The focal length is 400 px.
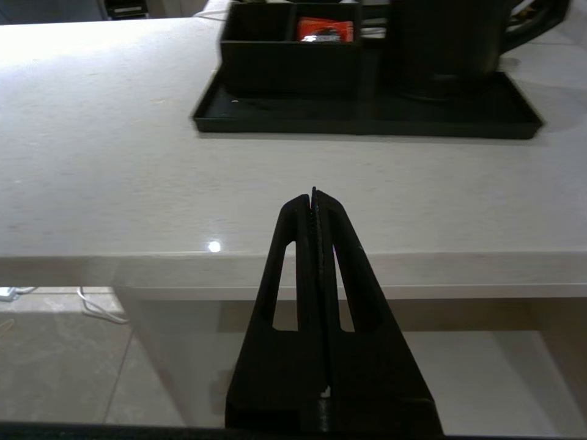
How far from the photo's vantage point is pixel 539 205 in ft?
1.082

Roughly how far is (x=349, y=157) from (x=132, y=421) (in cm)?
99.6

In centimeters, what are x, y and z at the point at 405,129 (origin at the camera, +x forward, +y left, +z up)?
(40.2, -11.2, 9.1)

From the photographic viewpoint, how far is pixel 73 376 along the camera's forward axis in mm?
1106

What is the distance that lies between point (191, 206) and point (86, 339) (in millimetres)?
1081

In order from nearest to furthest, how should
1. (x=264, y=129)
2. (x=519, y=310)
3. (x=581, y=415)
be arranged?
(x=264, y=129) → (x=581, y=415) → (x=519, y=310)

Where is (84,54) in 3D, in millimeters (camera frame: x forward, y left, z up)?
(601, 325, 258)

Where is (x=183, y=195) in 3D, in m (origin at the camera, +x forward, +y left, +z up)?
(0.345, 0.096, 0.021)

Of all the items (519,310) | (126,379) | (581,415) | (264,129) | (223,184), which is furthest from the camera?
(126,379)

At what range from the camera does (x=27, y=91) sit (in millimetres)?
512

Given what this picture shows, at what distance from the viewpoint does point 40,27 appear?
0.714 metres

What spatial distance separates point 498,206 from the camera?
1.078 ft

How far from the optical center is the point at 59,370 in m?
1.118

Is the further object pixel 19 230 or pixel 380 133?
pixel 380 133

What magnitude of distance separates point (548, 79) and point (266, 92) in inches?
13.89

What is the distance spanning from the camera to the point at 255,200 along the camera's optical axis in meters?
0.339

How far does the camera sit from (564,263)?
11.86 inches

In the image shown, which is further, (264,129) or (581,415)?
(581,415)

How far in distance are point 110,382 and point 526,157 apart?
115.0cm

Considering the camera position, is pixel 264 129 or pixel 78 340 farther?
pixel 78 340

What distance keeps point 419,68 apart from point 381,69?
63mm

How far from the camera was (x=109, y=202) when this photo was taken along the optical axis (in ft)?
1.116

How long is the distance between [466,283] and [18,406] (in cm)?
124.6
